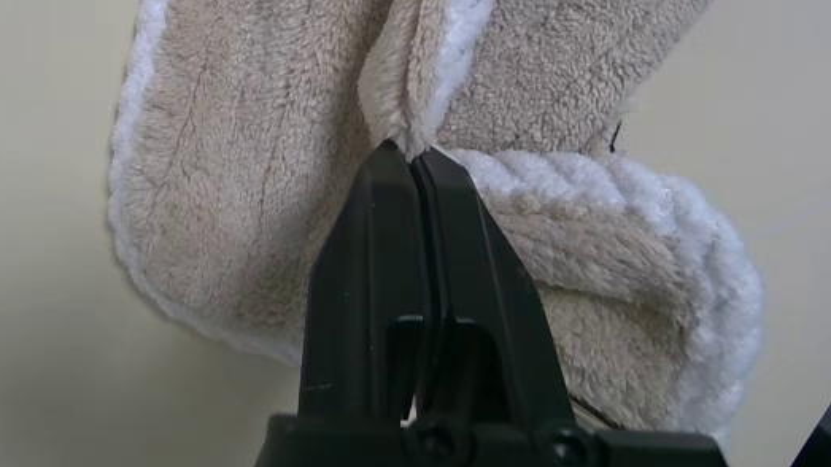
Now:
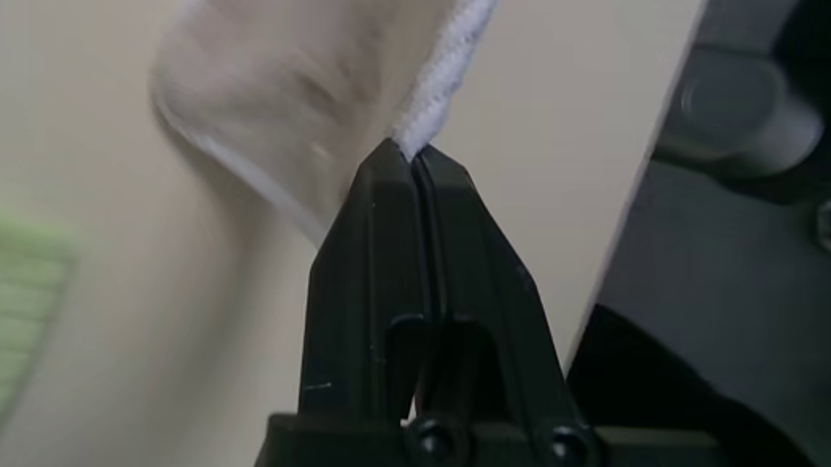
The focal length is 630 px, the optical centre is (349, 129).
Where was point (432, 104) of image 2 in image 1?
moved
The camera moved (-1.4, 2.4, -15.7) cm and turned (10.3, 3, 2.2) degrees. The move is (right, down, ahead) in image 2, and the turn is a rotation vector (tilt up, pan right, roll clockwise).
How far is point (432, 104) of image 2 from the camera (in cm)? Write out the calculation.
In image 1: it moved, so can't triangulate
Depth by eye ≈ 12.3 cm
